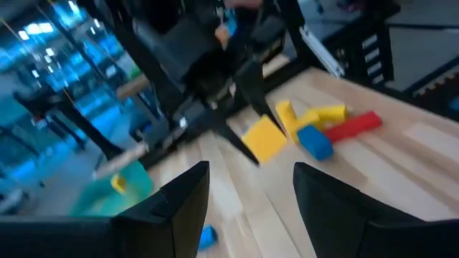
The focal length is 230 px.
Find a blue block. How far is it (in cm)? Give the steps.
Pixel: (314, 140)
Opposite edges: (302, 129), (329, 156)
Span in the image = sqrt((329 - 302)^2 + (156 - 129)^2) = 38 px
Actual span ≈ 6.4 cm
Distance = focal length * actual span / span in the image = 230 * 6.4 / 38 = 38.7 cm
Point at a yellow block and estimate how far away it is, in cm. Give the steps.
Pixel: (265, 140)
Opposite edges: (252, 126), (275, 153)
Span in the image = sqrt((275 - 252)^2 + (153 - 126)^2) = 35 px
Actual span ≈ 3.1 cm
Distance = focal length * actual span / span in the image = 230 * 3.1 / 35 = 20.4 cm
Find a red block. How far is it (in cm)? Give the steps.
Pixel: (361, 124)
Opposite edges: (349, 119), (356, 135)
Span in the image = sqrt((356 - 349)^2 + (135 - 119)^2) = 17 px
Actual span ≈ 3.0 cm
Distance = focal length * actual span / span in the image = 230 * 3.0 / 17 = 40.6 cm
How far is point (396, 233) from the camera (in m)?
0.048
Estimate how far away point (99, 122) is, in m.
4.076
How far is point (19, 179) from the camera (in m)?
3.902
